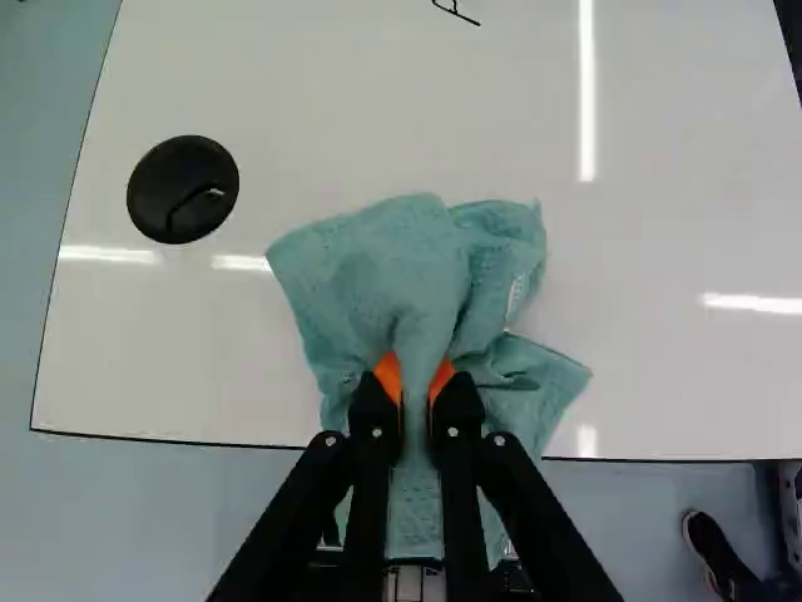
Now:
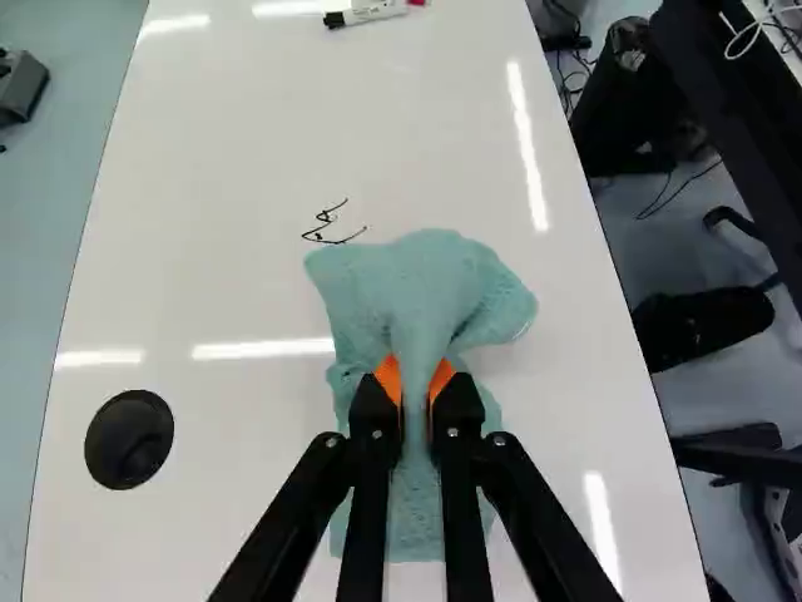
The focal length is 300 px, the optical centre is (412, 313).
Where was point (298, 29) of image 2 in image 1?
out of view
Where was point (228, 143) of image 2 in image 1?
out of view
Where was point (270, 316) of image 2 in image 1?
[360, 67]
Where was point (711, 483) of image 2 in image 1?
hidden
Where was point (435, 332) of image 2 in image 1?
moved
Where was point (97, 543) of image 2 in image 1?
[137, 300]
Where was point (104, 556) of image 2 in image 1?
[146, 315]
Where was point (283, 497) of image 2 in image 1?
on the gripper
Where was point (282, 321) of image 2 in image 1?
[376, 74]
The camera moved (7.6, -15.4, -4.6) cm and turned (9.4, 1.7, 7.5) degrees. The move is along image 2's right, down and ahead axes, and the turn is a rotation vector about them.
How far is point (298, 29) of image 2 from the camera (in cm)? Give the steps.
Same point in image 1: out of view, so can't triangulate
Depth ≈ 43.9 cm
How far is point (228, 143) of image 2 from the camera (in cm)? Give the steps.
Same point in image 1: out of view, so can't triangulate
Depth ≈ 37.9 cm
